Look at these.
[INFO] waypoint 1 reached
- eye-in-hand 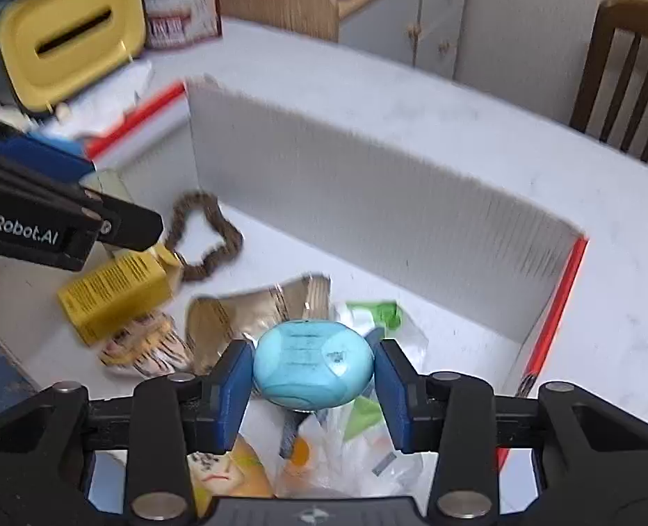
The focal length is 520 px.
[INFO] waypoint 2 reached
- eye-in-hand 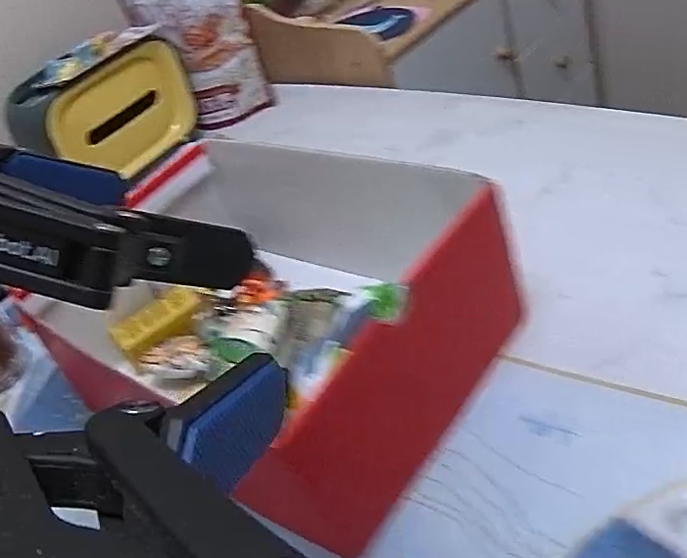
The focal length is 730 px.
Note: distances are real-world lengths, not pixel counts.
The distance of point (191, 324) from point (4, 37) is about 51.4 centimeters.
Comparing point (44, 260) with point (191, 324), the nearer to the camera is point (44, 260).
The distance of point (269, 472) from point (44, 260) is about 19.5 centimeters.
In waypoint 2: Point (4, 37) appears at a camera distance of 80.5 centimeters.
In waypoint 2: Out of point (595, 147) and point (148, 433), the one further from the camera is point (595, 147).
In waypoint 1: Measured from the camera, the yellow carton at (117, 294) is 30.9 centimeters away.
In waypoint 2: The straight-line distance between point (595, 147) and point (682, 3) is 72.3 centimeters.
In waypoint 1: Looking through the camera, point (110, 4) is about 47.4 centimeters away.
